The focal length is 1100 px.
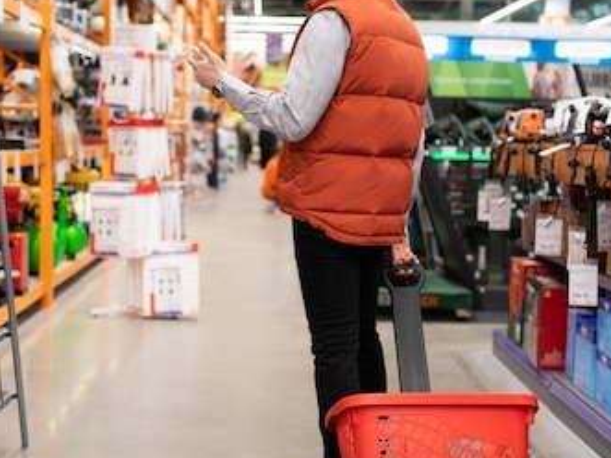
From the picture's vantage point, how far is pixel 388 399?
2.62 meters

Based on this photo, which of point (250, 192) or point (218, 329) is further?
point (250, 192)

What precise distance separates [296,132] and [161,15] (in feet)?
34.2

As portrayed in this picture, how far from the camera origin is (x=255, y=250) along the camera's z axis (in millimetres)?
10637

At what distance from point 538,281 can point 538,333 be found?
25 centimetres

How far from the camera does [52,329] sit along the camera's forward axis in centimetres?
611

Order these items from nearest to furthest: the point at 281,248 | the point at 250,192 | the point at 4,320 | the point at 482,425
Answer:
the point at 482,425, the point at 4,320, the point at 281,248, the point at 250,192

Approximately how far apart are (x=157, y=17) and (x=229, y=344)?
25.1 feet

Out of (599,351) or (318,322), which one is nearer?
(318,322)

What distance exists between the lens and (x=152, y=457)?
3743 mm

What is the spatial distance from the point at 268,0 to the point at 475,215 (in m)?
31.6

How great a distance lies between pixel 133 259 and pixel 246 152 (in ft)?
97.8

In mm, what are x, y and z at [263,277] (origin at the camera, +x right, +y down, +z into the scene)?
(-332, 383, 8561)

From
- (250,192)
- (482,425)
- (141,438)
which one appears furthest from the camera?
(250,192)

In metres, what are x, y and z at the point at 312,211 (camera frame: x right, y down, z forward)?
(0.02, -0.05, 2.89)

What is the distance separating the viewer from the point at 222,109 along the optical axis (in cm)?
3267

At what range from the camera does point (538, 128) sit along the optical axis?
5122 millimetres

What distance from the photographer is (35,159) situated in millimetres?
6492

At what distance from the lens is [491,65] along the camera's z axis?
24.7 ft

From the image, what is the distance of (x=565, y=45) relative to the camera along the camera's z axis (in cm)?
812

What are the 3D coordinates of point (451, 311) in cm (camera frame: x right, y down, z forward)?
(91, 52, 690)

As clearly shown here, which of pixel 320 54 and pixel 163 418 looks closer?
pixel 320 54

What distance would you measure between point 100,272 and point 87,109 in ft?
4.50
